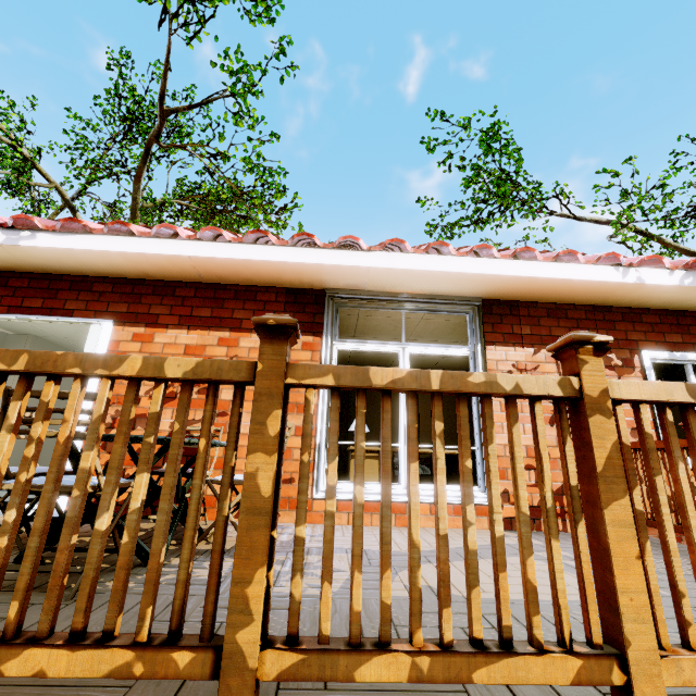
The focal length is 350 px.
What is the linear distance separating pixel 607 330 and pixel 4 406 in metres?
5.76

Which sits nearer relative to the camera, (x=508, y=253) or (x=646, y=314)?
(x=508, y=253)

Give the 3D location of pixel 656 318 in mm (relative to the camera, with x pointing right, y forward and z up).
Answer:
(4042, 4562, 392)

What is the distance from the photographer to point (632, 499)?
1.06 metres

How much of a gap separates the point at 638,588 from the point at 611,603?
8 centimetres

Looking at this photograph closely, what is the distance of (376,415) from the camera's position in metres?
8.71

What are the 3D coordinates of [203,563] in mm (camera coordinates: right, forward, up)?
(-906, 2188, -1357)

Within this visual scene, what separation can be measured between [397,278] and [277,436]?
3.35 metres

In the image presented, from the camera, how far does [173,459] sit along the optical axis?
103 centimetres

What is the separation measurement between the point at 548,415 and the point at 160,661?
4.29 metres

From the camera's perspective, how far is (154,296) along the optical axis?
4289mm

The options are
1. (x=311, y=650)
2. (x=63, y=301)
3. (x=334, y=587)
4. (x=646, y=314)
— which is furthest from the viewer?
(x=646, y=314)

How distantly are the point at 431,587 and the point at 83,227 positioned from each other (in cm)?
504

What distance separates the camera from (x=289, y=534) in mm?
3104

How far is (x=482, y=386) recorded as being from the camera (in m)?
1.12

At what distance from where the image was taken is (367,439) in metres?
8.52

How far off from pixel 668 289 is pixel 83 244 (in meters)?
6.66

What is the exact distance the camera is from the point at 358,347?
14.0 ft

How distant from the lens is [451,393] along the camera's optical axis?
3.73ft

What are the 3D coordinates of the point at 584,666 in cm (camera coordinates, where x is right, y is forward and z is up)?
(62, 91, -83)

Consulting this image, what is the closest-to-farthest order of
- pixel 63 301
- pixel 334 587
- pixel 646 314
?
pixel 334 587
pixel 63 301
pixel 646 314

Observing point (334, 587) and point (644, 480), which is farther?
point (644, 480)

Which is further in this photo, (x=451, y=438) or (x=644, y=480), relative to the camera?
(x=451, y=438)
